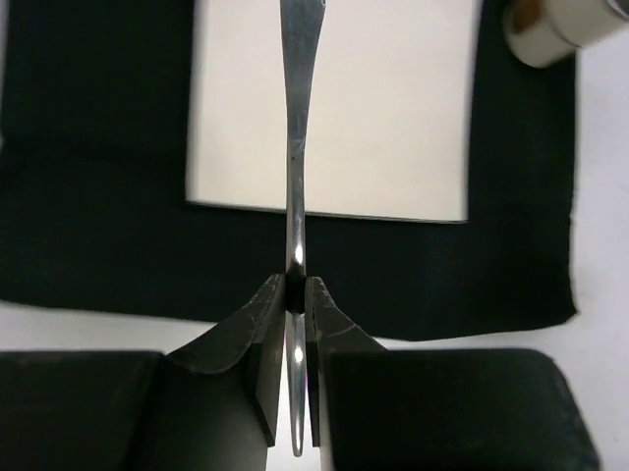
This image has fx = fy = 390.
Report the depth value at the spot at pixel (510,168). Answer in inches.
13.2 inches
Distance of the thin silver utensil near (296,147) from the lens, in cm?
13.8 centimetres
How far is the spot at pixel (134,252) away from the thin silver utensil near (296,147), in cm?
17.7 centimetres
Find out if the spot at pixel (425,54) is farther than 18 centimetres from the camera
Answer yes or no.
Yes
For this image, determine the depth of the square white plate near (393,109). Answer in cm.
29.7 centimetres
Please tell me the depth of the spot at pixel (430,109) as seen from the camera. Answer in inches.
11.8 inches
